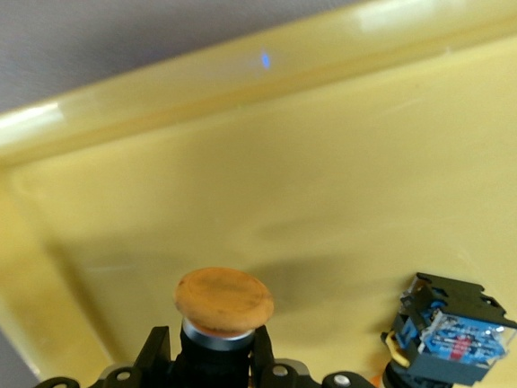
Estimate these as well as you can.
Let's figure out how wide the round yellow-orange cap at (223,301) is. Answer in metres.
about 0.038m

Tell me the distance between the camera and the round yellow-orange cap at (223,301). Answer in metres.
about 0.131m

